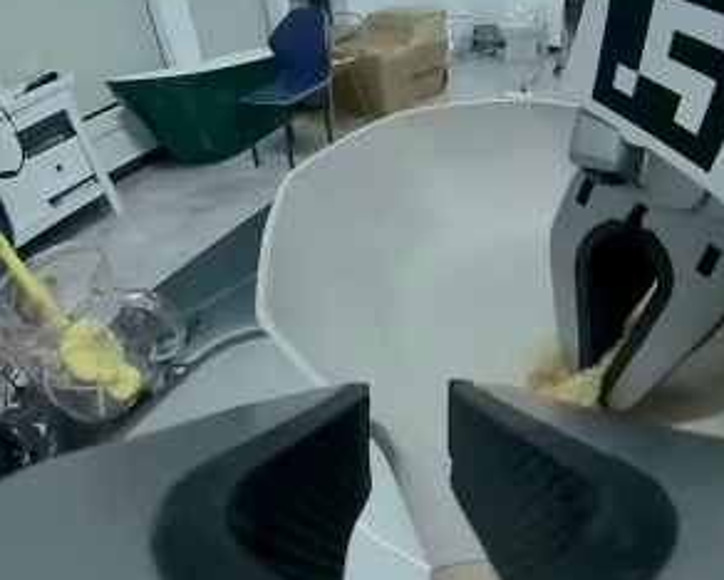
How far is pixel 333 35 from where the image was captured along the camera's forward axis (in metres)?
2.387

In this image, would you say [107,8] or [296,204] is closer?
[296,204]

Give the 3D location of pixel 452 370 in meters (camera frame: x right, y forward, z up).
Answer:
(0.045, 0.188, -0.042)

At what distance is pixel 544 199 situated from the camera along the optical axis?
0.292 m

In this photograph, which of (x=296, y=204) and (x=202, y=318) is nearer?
(x=296, y=204)

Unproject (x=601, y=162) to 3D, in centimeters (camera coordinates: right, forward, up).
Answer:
(8.3, 10.8, 4.1)

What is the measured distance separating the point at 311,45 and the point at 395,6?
2719 mm

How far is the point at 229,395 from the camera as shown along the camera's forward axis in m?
0.250

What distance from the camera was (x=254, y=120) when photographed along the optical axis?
2.148 m

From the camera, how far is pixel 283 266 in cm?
18.9

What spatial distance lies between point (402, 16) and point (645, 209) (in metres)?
2.998

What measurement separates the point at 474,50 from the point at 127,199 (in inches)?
155.06

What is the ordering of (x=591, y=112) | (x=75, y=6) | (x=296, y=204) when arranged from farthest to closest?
(x=75, y=6) → (x=296, y=204) → (x=591, y=112)

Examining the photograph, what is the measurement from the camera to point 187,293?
1.040 feet

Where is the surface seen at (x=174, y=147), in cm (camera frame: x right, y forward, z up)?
(-122.6, 217.6, 86.6)

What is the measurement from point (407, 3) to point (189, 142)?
345.2 centimetres

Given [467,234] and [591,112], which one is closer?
[591,112]

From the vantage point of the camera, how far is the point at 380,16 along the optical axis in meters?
2.398

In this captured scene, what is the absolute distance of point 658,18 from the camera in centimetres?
6.5

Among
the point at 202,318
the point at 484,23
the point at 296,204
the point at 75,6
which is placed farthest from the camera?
the point at 484,23

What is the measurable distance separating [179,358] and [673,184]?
308 mm

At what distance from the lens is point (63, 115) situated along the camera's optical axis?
154.8 centimetres

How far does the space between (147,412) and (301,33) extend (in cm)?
217.0
